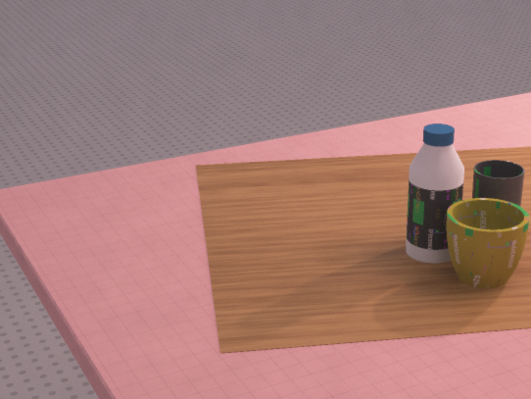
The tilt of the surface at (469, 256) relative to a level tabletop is 81°.
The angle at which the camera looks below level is 24°.
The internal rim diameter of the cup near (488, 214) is 0.068m.
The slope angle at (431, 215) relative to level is 90°.
